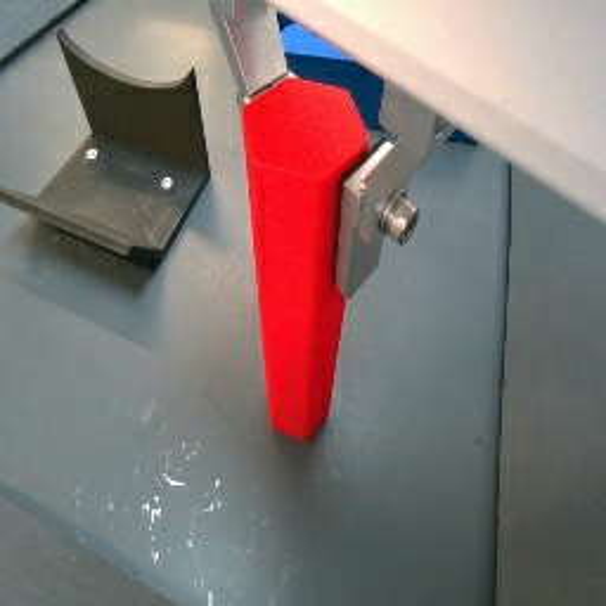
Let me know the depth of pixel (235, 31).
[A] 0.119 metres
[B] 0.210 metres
A
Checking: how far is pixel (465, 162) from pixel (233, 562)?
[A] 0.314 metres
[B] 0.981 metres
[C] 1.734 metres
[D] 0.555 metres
A
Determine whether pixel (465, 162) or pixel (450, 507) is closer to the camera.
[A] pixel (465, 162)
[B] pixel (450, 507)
B
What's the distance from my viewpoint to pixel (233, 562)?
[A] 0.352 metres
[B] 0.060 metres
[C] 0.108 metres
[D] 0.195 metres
D
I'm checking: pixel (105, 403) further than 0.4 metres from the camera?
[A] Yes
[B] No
B
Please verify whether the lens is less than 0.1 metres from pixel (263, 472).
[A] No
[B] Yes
A
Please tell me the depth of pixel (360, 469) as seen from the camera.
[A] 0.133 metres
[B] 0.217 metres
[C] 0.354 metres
B
